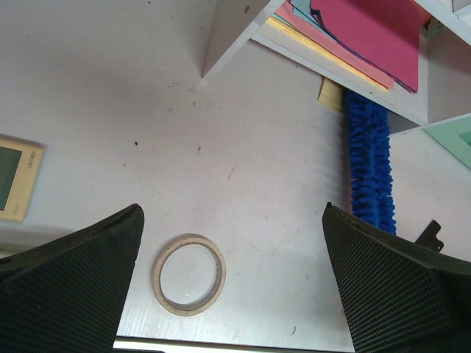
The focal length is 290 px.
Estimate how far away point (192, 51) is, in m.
0.404
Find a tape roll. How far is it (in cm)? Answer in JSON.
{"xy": [190, 309], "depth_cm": 35.0}
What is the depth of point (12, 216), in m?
0.275
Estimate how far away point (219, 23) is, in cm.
38.7
